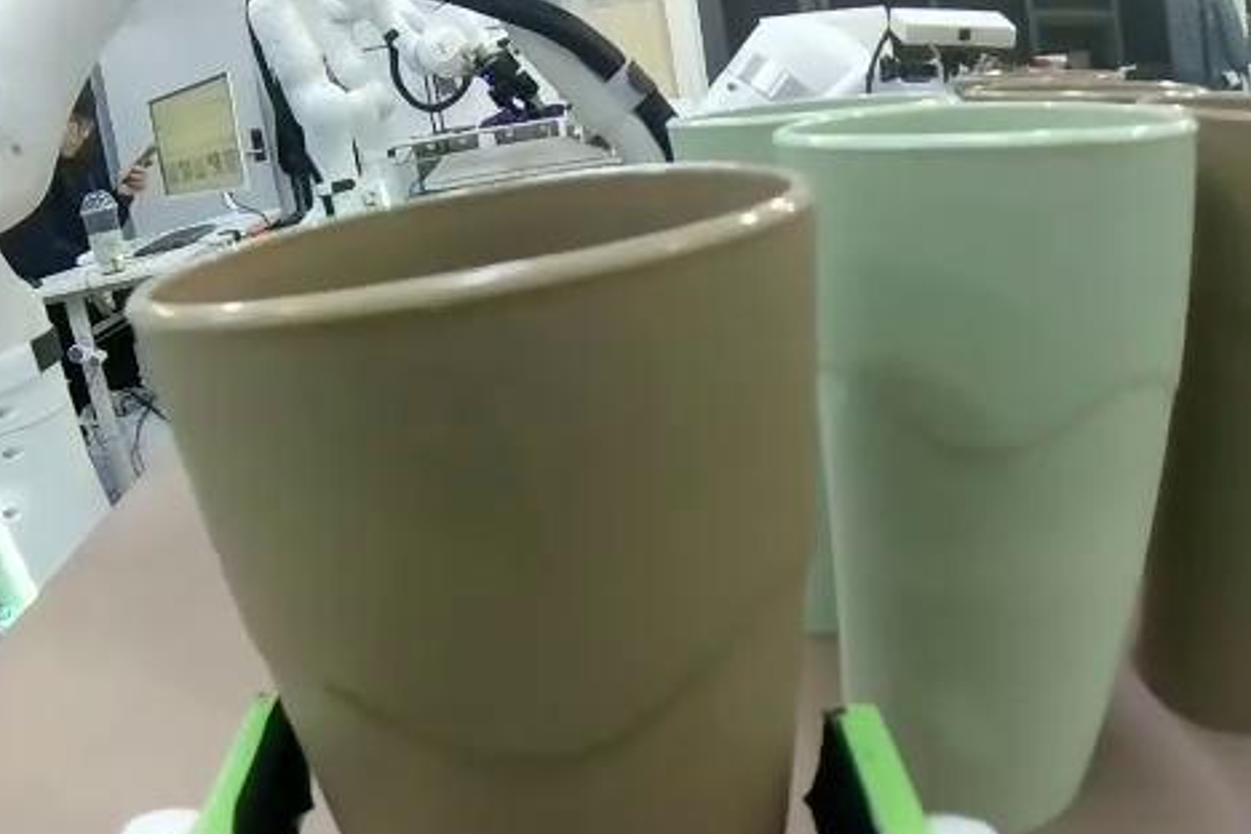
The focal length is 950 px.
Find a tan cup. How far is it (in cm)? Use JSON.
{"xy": [498, 429], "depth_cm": 7.4}
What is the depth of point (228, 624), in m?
0.364
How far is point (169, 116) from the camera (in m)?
2.902
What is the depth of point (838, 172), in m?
0.153
